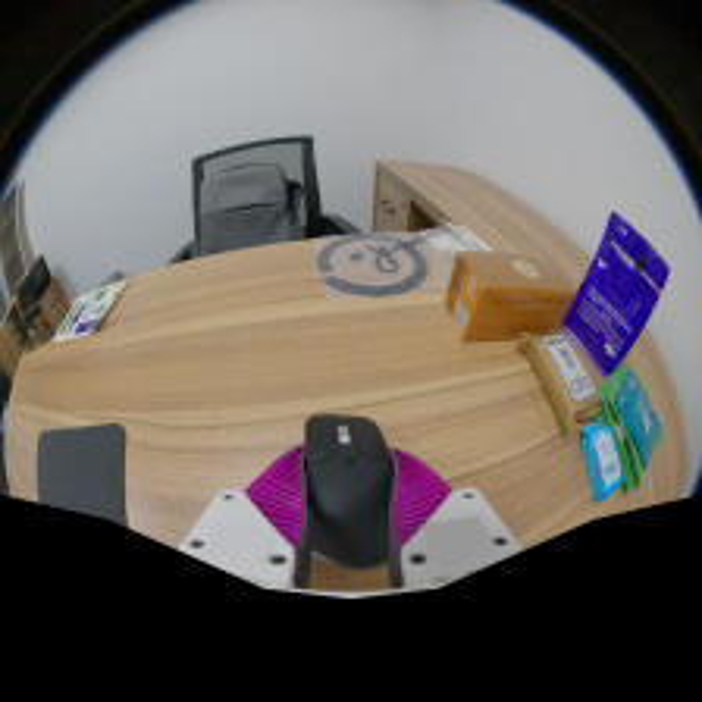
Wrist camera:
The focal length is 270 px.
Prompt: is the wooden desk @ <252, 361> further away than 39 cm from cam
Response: No.

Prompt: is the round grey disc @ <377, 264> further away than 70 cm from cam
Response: No.

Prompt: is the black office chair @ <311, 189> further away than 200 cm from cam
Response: No.

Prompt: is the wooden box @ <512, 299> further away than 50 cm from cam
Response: No.

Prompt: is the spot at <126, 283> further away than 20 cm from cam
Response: Yes.

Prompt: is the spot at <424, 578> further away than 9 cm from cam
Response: No.

